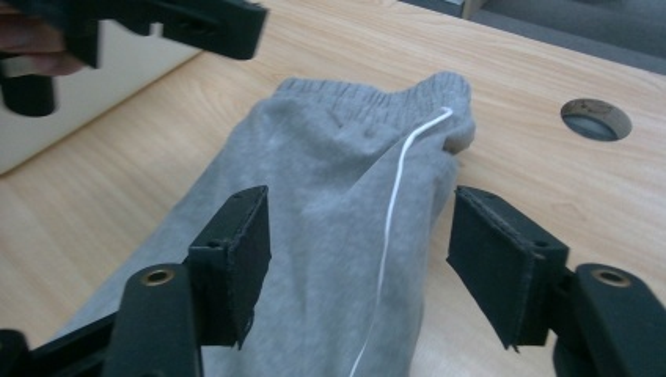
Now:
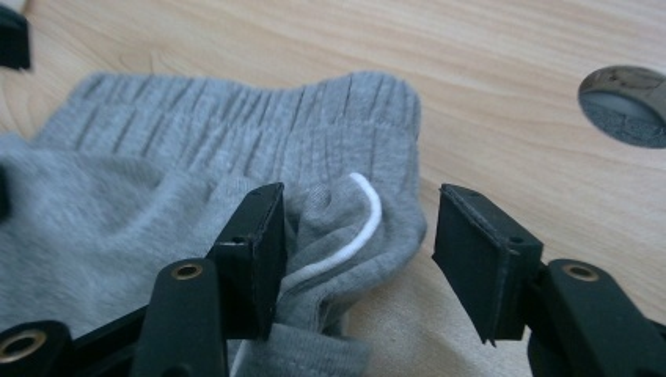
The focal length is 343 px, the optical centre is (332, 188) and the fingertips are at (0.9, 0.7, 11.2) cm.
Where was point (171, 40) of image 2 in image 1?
[305, 67]
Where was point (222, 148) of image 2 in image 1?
[369, 115]
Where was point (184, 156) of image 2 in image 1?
[352, 116]
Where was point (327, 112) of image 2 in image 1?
[422, 93]
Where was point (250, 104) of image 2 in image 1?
[384, 96]
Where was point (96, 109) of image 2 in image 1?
[297, 93]
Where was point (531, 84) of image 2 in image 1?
[533, 105]
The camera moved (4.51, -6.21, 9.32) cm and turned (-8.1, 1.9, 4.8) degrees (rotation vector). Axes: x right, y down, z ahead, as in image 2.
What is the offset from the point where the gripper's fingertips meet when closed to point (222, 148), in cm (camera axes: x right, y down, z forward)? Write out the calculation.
Same point in image 1: (369, 115)
Lens distortion: small
Without the rotation = (369, 115) rotated by (8.1, -1.9, -4.8) degrees = (350, 60)
Disparity in x = 350 - 222 = 128 px
Pixels from centre = 350 - 332 = 18 px
Depth = (focal length * move right - pixels from centre * move ahead) / disparity = (343 * 4.51 - 18 * 9.32) / 128 = (1546.93 - 167.76) / 128 = 1379.17 / 128 = 10.8 cm
Right of the camera = (x - centre x) * depth / focal length = (222 - 332) * 10.8 / 343 = -3.5 cm
Down from the camera = (y - centre y) * depth / focal length = (148 - 188) * 10.8 / 343 = -1.3 cm
Offset = (right, down, depth) - fingertips = (-3.5, -1.3, 10.8) - (0.9, 0.7, 11.2) = (-4.4, -2.0, -0.4) cm
If I closed now, would that point be between the fingertips? no
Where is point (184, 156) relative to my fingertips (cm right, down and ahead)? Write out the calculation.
Same point in image 1: (352, 116)
Lens distortion: small
Without the rotation = (352, 116) rotated by (8.1, -1.9, -4.8) degrees = (333, 63)
Disparity in x = 333 - 184 = 149 px
Pixels from centre = 333 - 332 = 1 px
Depth = (focal length * move right - pixels from centre * move ahead) / disparity = (343 * 4.51 - 1 * 9.32) / 149 = (1546.93 - 9.32) / 149 = 1537.61 / 149 = 10.3 cm
Right of the camera = (x - centre x) * depth / focal length = (184 - 332) * 10.3 / 343 = -4.4 cm
Down from the camera = (y - centre y) * depth / focal length = (156 - 188) * 10.3 / 343 = -1.0 cm
Offset = (right, down, depth) - fingertips = (-4.4, -1.0, 10.3) - (0.9, 0.7, 11.2) = (-5.3, -1.7, -0.9) cm
If I closed now, would that point be between the fingertips? no
